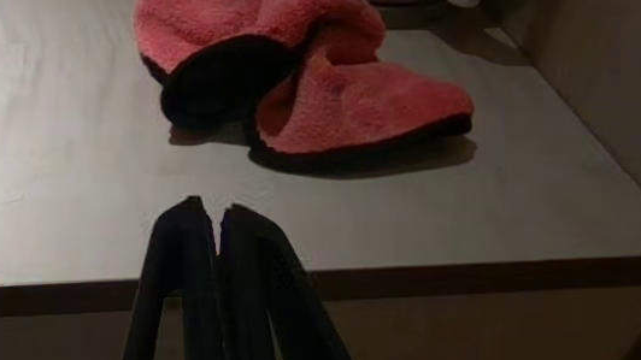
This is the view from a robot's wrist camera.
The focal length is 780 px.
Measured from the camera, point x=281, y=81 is 15 inches away.
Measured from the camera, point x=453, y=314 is 15 inches away.
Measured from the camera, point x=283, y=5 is 15 inches away.
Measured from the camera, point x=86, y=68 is 17 inches away.
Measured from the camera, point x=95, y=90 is 17 inches away.
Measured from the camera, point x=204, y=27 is 18 inches away.
